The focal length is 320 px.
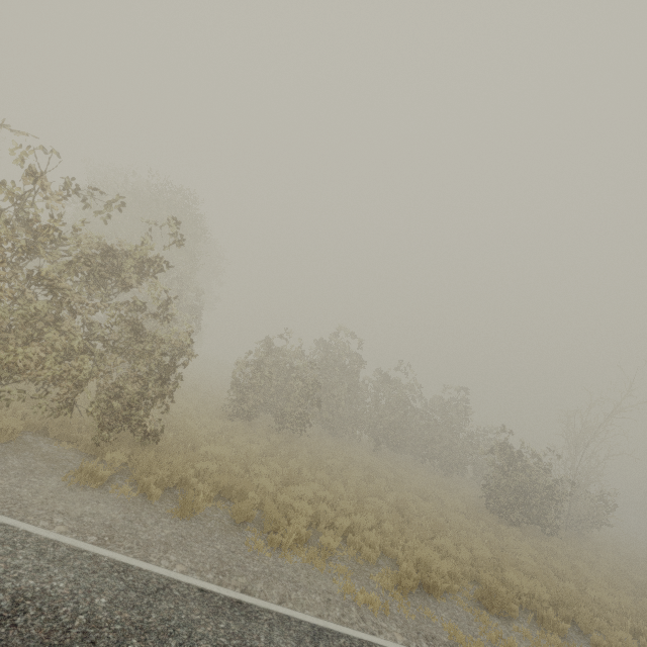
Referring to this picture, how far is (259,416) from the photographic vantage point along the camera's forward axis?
18.6 metres

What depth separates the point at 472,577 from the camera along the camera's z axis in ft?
30.6

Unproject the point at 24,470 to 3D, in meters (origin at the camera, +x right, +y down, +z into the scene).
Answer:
(-5.82, 2.86, 6.30)

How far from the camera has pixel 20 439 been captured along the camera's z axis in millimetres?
7391

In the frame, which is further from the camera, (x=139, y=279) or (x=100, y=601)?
(x=139, y=279)

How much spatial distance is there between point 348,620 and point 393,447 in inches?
753

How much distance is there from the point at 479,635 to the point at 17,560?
27.2 feet

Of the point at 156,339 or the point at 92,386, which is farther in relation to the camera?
the point at 92,386

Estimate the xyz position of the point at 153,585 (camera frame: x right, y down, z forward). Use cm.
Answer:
(-238, 367, 453)

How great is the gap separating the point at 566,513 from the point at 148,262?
2882 cm

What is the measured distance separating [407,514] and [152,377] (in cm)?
1049

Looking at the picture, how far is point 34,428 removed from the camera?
26.6 feet

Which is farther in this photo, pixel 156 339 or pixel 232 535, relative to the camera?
pixel 156 339

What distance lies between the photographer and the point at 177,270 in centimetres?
2078

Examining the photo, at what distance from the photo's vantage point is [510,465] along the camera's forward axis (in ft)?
56.9

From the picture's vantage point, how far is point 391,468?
1931cm

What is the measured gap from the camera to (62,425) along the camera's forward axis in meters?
8.72

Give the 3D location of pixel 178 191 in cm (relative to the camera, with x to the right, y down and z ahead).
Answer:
(-972, -884, 2167)

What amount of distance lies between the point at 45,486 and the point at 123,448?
2509 mm

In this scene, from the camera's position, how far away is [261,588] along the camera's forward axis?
555 cm

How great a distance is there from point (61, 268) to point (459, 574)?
12.0m

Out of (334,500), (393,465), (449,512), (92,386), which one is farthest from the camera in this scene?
(393,465)

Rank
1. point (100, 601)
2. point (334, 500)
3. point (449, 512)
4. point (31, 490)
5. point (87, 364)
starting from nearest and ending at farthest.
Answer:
1. point (100, 601)
2. point (31, 490)
3. point (87, 364)
4. point (334, 500)
5. point (449, 512)
